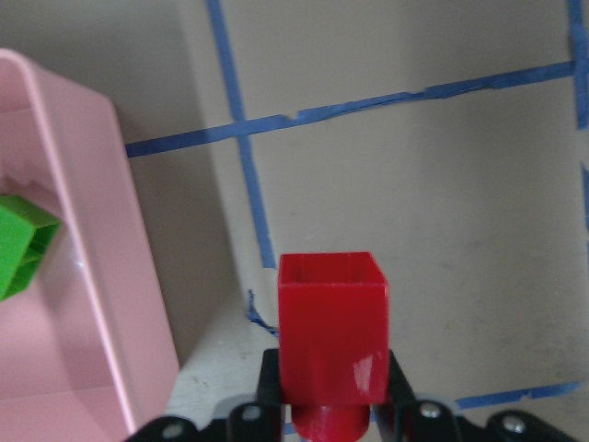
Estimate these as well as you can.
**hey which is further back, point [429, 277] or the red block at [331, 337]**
Point [429, 277]

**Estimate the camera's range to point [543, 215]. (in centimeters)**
About 30.8 centimeters

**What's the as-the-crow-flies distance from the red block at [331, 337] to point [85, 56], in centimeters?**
About 27.7 centimeters

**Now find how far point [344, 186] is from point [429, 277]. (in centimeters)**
About 9.4 centimeters

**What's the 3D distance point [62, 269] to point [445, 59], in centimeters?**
About 31.8 centimeters

